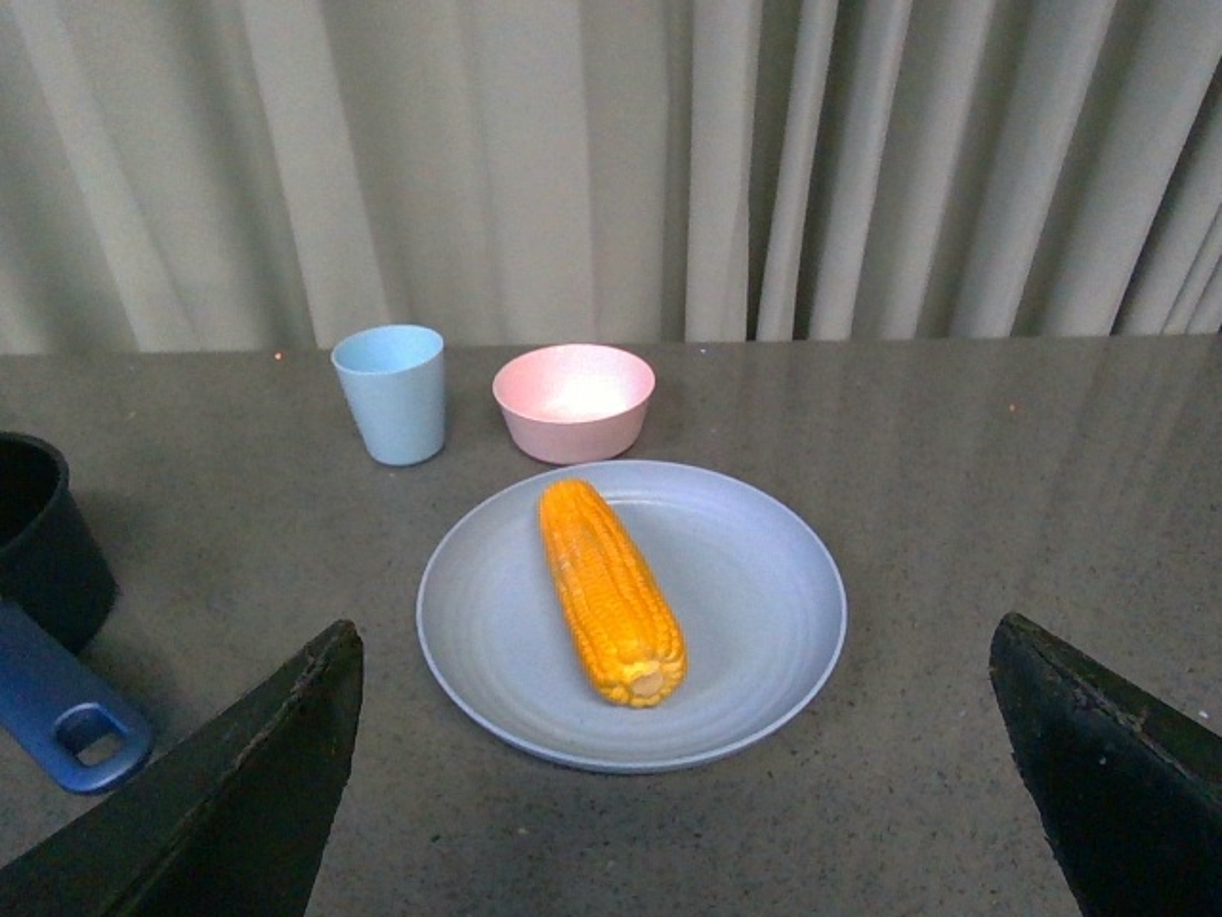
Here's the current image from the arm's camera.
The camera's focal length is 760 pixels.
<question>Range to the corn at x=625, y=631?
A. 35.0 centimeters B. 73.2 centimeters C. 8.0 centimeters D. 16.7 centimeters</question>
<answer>A</answer>
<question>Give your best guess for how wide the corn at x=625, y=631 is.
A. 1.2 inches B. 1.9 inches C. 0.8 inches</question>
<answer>B</answer>
